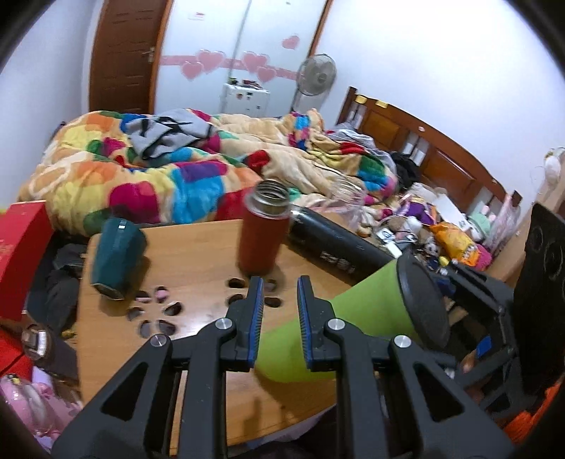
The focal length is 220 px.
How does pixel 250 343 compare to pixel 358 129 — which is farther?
pixel 358 129

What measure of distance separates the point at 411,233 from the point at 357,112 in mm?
1196

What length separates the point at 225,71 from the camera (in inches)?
63.98

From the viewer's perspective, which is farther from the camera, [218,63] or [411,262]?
[218,63]

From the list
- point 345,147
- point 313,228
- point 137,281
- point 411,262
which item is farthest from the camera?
point 345,147

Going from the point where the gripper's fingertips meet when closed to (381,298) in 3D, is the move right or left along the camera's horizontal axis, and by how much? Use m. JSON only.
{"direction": "right", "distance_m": 0.052}

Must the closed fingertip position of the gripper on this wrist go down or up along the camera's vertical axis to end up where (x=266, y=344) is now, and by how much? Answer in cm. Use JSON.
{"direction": "down", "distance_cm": 6.9}

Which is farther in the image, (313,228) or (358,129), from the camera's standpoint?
(358,129)

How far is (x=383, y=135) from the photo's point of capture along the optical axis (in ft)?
4.340

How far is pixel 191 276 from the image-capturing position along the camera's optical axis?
10.98 inches

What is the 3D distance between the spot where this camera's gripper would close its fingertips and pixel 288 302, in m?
0.172

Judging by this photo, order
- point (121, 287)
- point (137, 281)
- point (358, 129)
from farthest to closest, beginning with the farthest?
1. point (358, 129)
2. point (137, 281)
3. point (121, 287)

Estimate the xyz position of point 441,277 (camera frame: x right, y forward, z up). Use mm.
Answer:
(125, 135, -39)

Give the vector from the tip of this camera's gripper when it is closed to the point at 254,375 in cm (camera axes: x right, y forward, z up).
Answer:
(-3.1, 6.8, -12.8)

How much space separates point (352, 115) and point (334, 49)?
0.822 meters

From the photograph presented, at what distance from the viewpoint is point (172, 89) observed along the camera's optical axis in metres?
1.527

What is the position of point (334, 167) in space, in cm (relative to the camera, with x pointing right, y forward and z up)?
(22.1, 88.1, 25.7)

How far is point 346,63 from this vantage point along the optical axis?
1.467 meters

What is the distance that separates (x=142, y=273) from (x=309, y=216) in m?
0.274

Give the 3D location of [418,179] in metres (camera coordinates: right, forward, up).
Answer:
(0.748, 1.008, 0.267)

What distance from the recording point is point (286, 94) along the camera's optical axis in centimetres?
204.3

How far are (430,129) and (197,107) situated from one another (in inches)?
78.24

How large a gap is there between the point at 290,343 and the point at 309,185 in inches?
25.34

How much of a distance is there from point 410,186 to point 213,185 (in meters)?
0.993

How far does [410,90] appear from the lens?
1.050 metres

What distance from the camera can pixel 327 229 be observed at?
1.131 ft

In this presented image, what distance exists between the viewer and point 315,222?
0.350 meters
